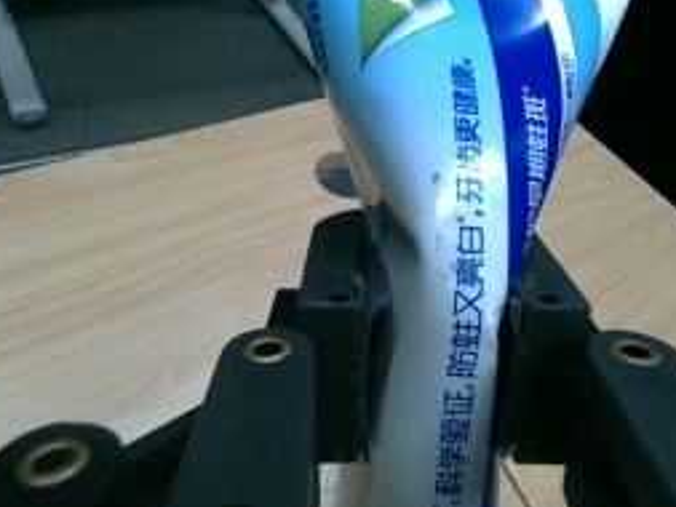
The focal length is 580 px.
Query: Check the photo: how much farther is pixel [271, 9] than pixel [570, 68]?
(1) 5.2 feet (2) 3.3 feet
Result: (1)
Query: Could you estimate how far pixel [169, 65] is from the camera?
(1) 22.7 feet (2) 10.4 feet (3) 4.7 feet (4) 2.2 feet
Result: (3)
Query: From this vantage point, how far off is pixel [247, 92]?
(1) 4.7 feet (2) 9.9 feet
Result: (1)
Query: Guess how far pixel [185, 116] is from the lens.
(1) 2.2 feet (2) 4.4 feet
Result: (2)
Query: Estimate depth: pixel [324, 166].
(1) 2.7 feet (2) 0.4 feet (3) 1.4 feet (4) 0.7 feet
Result: (3)
Query: How far is pixel [247, 92] located from pixel [570, 68]?
(1) 19.1 feet (2) 9.5 feet (3) 4.7 feet
Result: (3)
Query: Estimate the distance between the camera and pixel [223, 316].
(1) 1.1 feet (2) 0.7 feet
Result: (1)
